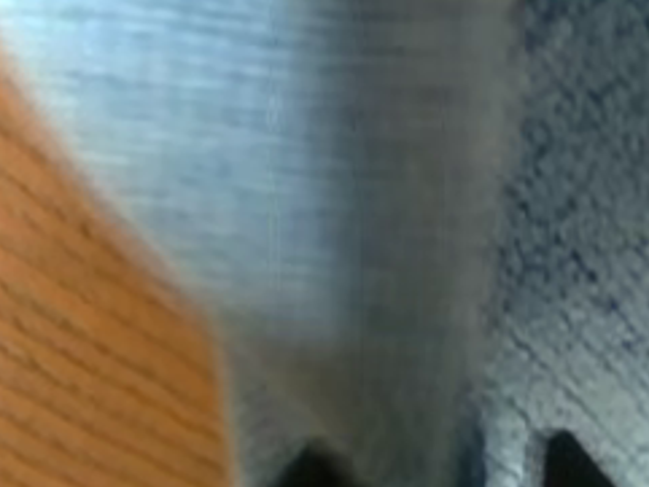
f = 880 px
farther one between point (x=612, y=353) and point (x=386, y=178):
point (x=612, y=353)
camera range to point (x=561, y=52):
0.118 meters
farther object (point (x=176, y=391) | point (x=55, y=9)):
point (x=176, y=391)
depth to point (x=4, y=474):
0.127 meters
range point (x=4, y=474) to point (x=55, y=9):
0.063 meters
camera depth of point (x=305, y=122):
0.112 meters
3D distance between point (x=612, y=353) and point (x=305, y=122):
0.064 meters
point (x=176, y=391) to point (x=386, y=178) dist:
0.044 meters
